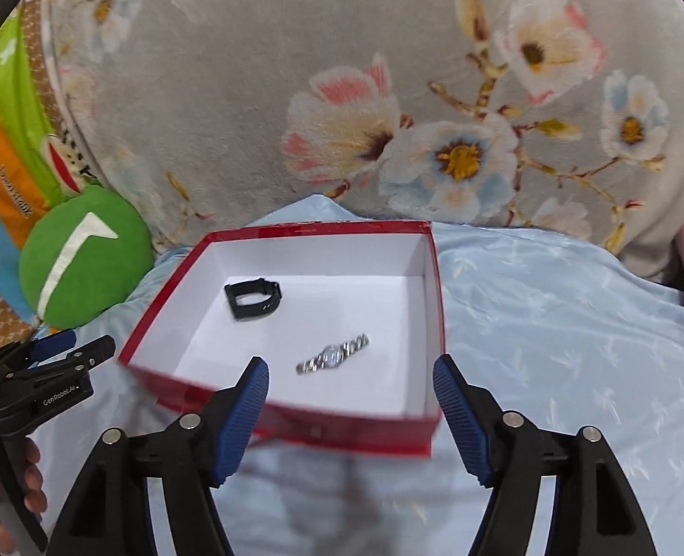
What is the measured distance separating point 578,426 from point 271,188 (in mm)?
543

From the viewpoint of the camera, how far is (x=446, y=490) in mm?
192

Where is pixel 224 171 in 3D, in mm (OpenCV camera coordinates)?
(-195, -177, 440)

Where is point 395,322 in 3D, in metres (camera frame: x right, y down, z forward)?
(0.065, 0.054, 0.350)

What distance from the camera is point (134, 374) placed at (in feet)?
0.805

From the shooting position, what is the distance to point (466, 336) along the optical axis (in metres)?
0.328

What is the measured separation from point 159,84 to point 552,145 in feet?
1.956

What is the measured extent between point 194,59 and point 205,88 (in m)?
0.052

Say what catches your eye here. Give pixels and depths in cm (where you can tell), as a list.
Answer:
- red box (432, 273)
- green round cushion (86, 259)
- black band watch (254, 296)
- silver metal watch (332, 358): 32.0 cm
- grey floral blanket (397, 111): 33.7 cm

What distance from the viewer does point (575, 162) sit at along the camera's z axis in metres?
0.315

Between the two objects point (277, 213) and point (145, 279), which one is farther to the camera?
point (145, 279)

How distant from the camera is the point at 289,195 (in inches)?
18.54

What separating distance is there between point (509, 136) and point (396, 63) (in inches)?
7.17

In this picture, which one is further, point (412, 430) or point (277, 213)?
point (277, 213)

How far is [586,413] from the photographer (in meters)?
0.212

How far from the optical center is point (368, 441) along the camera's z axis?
0.222 meters

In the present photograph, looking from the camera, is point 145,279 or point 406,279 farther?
point 145,279

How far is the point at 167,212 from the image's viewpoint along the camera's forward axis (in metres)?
0.509
